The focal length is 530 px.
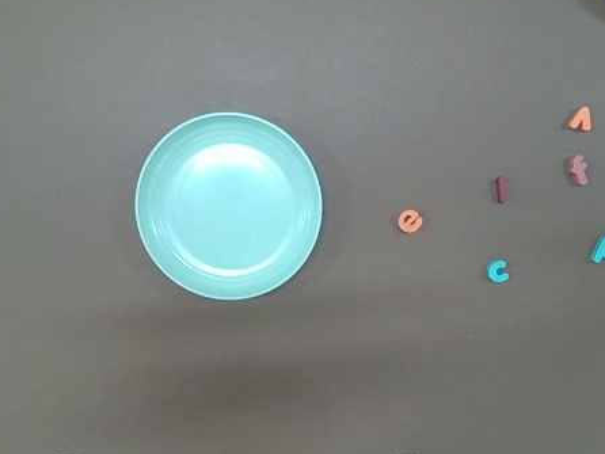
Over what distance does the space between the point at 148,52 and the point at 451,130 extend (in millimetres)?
334

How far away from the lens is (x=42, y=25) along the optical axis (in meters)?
0.547

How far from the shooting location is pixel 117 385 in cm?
58.7

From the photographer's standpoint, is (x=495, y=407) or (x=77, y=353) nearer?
(x=77, y=353)

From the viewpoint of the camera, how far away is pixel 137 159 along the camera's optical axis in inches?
22.31

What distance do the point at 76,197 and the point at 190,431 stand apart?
0.300 m

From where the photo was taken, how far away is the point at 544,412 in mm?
628

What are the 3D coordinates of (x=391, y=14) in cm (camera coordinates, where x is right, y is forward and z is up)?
(9.2, 57.4, 22.2)

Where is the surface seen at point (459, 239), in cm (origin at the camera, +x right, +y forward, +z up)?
(17.5, 60.1, -1.5)

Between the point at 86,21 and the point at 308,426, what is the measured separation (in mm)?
510

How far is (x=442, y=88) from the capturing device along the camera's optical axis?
585mm

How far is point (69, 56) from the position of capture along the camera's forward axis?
552 millimetres

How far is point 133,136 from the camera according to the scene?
564 millimetres

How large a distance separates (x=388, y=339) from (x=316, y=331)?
84 millimetres

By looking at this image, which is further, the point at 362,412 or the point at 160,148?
the point at 362,412

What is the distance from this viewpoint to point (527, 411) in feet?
2.055

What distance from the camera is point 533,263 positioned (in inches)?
24.02

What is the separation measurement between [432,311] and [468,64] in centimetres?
27.2

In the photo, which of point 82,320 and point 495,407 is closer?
point 82,320

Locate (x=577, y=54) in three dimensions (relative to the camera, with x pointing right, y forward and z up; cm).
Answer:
(29.3, 59.2, 18.3)

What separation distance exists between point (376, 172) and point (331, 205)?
2.37 inches
